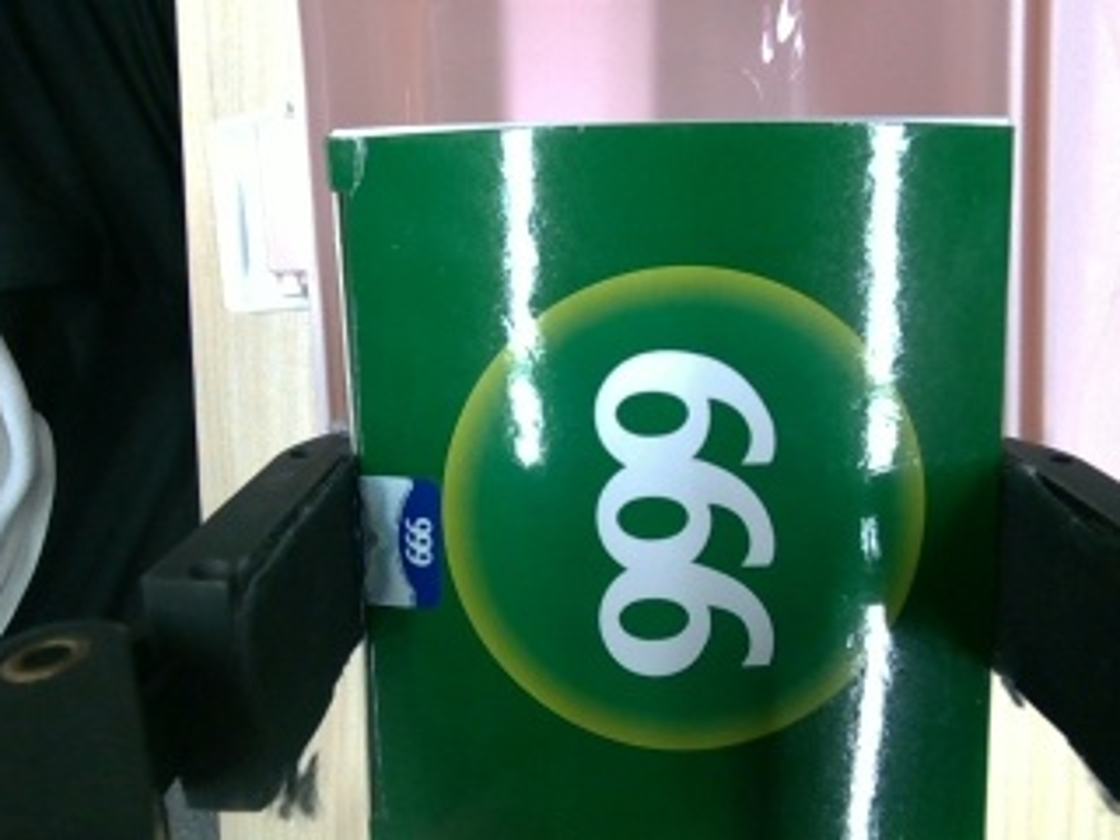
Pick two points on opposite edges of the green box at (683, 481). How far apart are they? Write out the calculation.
Real size ≈ 6.3 cm
Edges: (428, 481), (995, 481)
Size in the image = 995 − 428 = 567 px
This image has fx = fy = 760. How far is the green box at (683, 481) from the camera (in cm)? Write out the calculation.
Distance from the camera = focal length × real size ÷ size in the image = 760 × 6.3 ÷ 567 = 8.4 cm
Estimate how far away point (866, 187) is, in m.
0.078
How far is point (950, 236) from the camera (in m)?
0.080
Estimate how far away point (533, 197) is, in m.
0.078
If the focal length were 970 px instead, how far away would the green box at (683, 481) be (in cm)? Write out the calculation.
Distance from the camera = focal length × real size ÷ size in the image = 970 × 6.3 ÷ 567 = 10.8 cm
